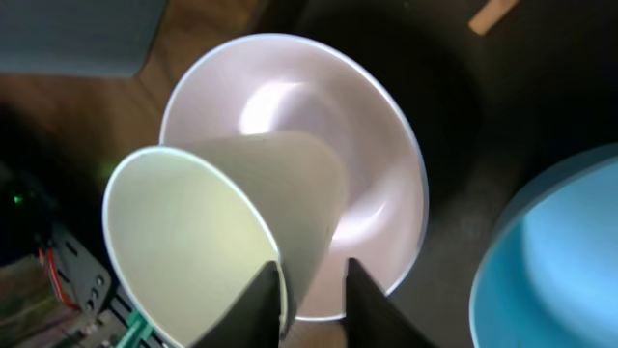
1. Is the light blue bowl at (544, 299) less than 30 cm from the gripper's fingertips?
A. Yes
B. No
A.
